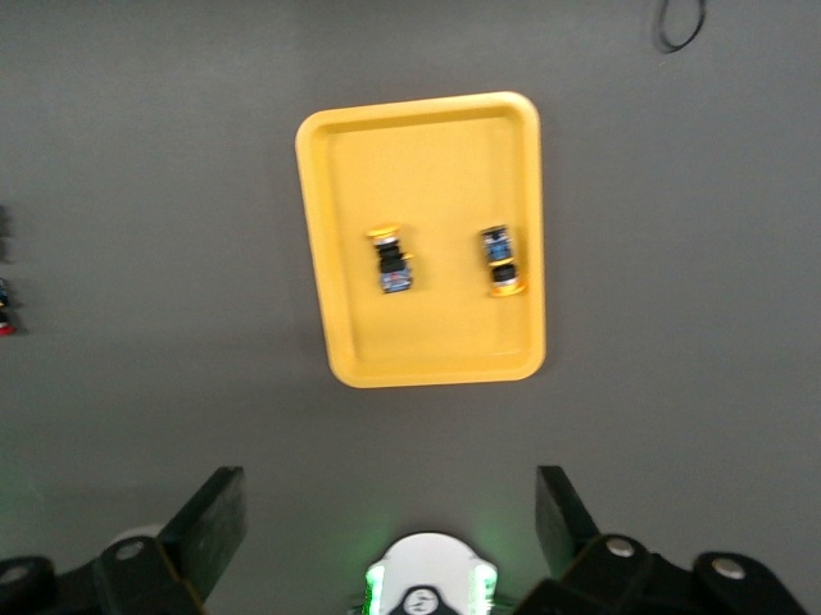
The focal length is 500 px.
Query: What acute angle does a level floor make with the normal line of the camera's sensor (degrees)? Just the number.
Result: 72
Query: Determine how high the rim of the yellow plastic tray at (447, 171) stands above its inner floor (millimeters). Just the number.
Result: 27
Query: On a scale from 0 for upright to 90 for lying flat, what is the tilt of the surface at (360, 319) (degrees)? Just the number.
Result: 89
